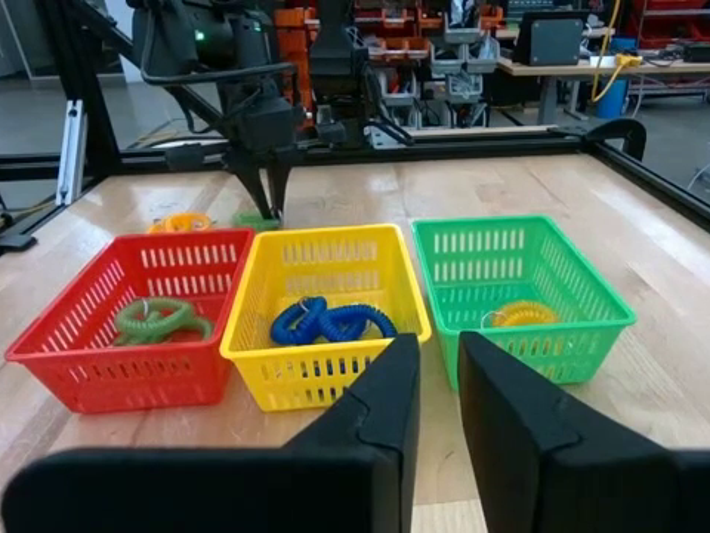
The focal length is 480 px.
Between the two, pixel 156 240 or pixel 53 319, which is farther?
pixel 156 240

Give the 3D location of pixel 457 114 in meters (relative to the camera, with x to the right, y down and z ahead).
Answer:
(0.481, -0.706, 2.208)

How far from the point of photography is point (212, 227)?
1.749ft

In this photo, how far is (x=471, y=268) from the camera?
0.385 m

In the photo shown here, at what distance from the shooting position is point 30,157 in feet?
2.395

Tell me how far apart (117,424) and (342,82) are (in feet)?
1.680

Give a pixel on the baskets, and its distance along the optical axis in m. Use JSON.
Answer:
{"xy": [335, 258], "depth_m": 0.379}

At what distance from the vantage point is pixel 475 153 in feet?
2.300

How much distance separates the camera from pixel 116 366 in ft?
0.873

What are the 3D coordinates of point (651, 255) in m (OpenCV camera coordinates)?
(0.272, -0.010, 0.420)

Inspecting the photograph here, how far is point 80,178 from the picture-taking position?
25.22 inches

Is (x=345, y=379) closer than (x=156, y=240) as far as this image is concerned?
Yes

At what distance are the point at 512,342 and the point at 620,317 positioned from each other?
0.062 metres

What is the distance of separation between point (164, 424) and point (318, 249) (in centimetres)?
16.2

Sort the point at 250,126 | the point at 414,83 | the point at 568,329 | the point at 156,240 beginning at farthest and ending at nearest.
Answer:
the point at 414,83 > the point at 250,126 > the point at 156,240 > the point at 568,329

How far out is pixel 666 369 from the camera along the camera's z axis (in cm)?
28.9

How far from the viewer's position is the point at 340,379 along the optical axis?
0.264m

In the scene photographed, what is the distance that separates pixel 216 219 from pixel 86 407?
0.291m
